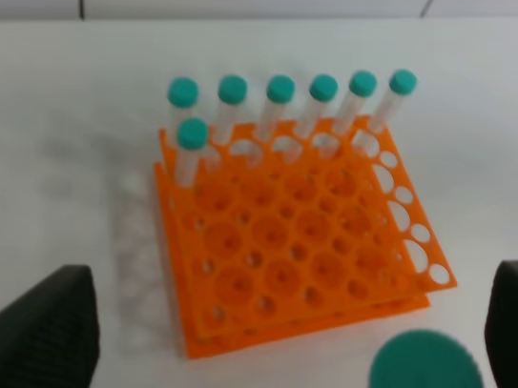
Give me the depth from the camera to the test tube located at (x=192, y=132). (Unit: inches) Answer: 15.3in.
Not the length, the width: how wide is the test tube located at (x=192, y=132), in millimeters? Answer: 16mm.
